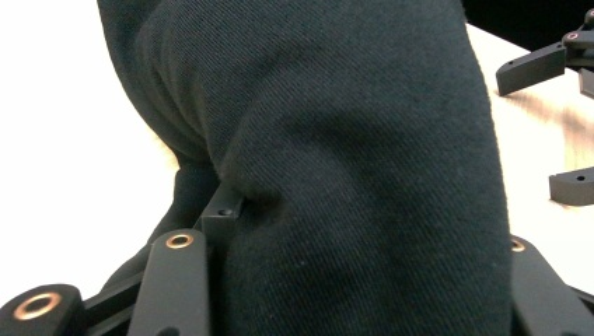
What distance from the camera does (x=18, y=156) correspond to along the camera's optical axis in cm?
12.6

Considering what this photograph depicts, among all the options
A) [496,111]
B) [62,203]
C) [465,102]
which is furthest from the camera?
[496,111]

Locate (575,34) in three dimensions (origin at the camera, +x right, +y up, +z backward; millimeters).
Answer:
(182, 88, -198)

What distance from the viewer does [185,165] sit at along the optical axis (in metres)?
0.129

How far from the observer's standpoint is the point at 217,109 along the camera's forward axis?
0.236 feet

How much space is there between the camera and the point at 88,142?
0.136 meters

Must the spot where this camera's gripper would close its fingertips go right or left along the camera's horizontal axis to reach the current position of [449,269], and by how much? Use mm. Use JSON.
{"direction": "right", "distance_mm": 17}

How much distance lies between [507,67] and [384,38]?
0.203m

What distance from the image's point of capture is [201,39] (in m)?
0.072

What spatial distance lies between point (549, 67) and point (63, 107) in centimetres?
29.4

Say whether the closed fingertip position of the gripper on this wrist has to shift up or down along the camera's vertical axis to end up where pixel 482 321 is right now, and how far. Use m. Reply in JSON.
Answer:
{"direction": "down", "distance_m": 0.019}

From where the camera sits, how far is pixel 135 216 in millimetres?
120

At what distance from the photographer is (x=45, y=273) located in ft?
0.334

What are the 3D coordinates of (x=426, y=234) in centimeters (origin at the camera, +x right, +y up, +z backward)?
(2.3, -1.2, -5.4)

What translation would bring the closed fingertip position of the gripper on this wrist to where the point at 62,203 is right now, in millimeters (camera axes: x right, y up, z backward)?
(-101, -6, -4)

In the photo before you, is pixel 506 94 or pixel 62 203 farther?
pixel 506 94

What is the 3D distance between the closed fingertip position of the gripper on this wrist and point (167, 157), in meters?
0.075

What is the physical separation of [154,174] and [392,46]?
0.112m

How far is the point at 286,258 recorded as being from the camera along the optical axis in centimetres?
6.0

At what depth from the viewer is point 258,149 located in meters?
0.066

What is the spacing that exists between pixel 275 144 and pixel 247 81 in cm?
1.6

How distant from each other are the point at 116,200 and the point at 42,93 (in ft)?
0.253

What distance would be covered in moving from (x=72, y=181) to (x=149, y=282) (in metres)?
0.087

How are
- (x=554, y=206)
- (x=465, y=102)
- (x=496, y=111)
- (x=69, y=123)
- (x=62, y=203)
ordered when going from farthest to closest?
(x=496, y=111), (x=554, y=206), (x=69, y=123), (x=62, y=203), (x=465, y=102)

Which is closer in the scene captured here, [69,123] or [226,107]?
[226,107]

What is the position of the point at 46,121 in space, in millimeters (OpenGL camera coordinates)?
(-115, 22, -139)
